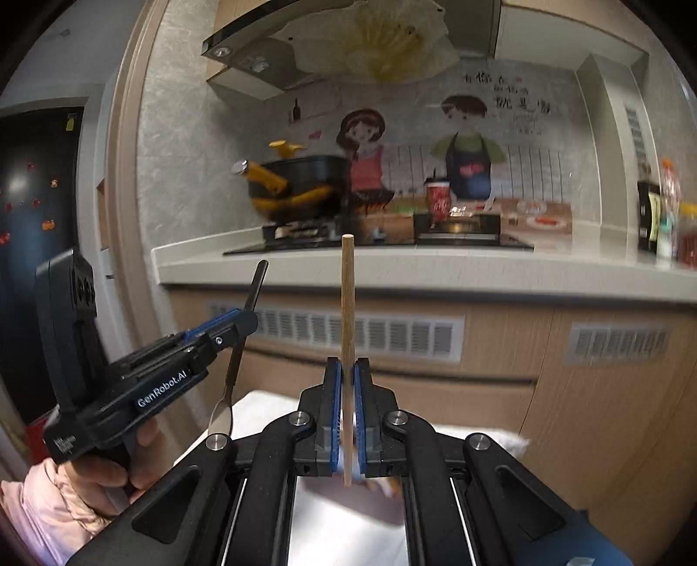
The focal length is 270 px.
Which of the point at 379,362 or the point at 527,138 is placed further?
the point at 527,138

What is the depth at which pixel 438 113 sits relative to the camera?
2.451 ft

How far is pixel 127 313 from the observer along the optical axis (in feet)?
1.869

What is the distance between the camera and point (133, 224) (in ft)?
1.786

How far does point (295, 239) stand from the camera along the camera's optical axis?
73.0 centimetres

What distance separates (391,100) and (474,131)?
322 mm

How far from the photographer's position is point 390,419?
0.254ft

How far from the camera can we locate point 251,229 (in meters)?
1.006

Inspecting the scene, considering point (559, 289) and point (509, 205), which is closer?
point (559, 289)

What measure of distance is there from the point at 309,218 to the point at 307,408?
647 mm

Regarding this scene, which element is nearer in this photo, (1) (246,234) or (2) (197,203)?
(2) (197,203)

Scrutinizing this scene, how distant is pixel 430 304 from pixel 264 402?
1.399 ft

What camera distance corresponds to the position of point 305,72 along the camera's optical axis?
780 mm

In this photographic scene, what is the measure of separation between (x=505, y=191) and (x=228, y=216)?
0.999 m

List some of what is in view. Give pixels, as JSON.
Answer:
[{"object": "wooden stick", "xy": [347, 314]}]

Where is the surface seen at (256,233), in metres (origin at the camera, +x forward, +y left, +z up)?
(1.034, 0.369, 0.255)

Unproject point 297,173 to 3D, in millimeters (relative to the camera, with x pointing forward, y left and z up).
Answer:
(598, 120, 298)

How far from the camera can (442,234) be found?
569mm
